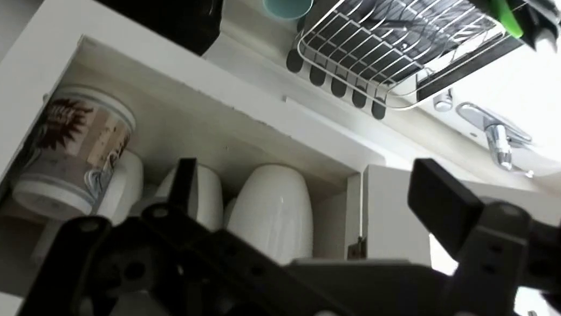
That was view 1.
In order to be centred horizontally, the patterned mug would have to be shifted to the right.
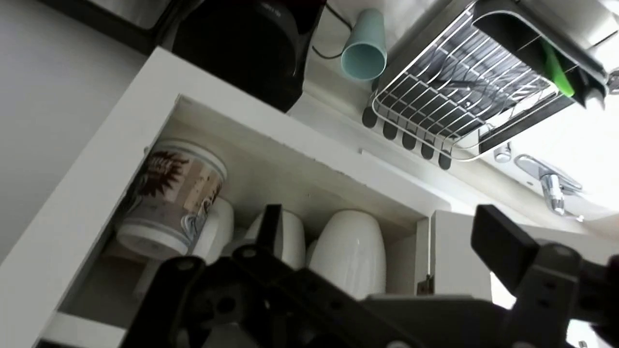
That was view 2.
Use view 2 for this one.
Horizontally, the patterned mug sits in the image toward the left.
